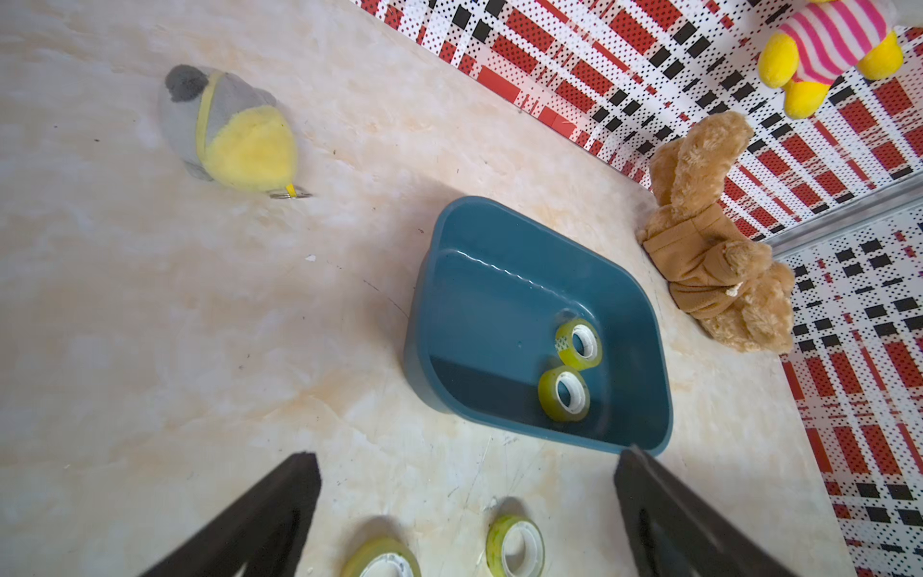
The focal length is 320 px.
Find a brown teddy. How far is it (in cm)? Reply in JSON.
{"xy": [729, 285], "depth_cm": 41.7}
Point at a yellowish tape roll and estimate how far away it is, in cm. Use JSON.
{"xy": [514, 547], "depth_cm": 24.3}
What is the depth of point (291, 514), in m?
0.087
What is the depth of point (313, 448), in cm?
20.4
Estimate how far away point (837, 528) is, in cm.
48.8
